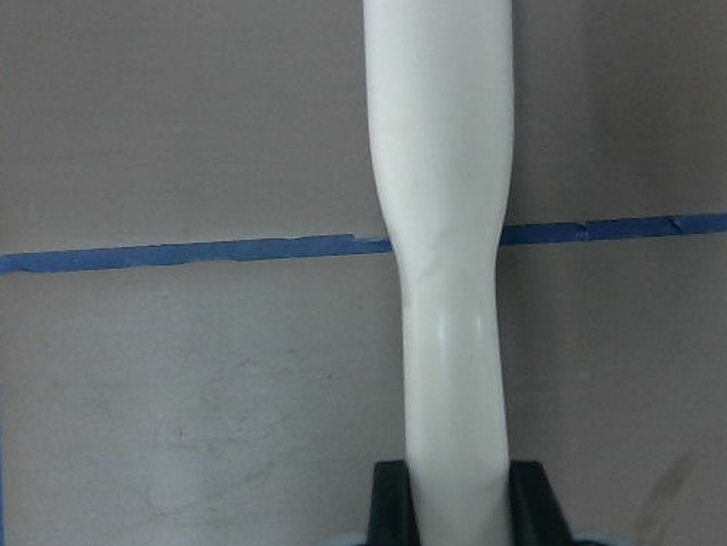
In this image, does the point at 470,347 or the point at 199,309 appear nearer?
the point at 470,347

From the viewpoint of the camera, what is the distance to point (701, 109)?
0.339m

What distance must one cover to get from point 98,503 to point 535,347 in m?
0.226

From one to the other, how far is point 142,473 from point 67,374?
59 millimetres

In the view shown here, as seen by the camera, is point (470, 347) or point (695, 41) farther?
point (695, 41)

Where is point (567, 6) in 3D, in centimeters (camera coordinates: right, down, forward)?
(10.6, -13.8, 34.0)

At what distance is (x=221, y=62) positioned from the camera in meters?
0.336

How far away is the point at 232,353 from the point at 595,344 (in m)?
0.182

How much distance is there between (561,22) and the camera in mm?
340

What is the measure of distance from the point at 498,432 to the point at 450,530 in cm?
2.4

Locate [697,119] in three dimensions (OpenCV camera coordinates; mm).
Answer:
(175, -80, 339)

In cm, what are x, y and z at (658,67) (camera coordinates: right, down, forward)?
(15.4, -10.7, 34.0)

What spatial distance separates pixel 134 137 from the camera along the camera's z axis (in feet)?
1.097

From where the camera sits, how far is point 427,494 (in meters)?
0.151

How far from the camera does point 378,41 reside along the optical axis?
6.71 inches

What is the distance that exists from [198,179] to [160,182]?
0.059 ft

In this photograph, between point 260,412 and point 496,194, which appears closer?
point 496,194

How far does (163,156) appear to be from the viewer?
0.334 m

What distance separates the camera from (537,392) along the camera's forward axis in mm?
334

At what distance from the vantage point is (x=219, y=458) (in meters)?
0.331

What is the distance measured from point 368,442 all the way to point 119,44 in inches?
9.11
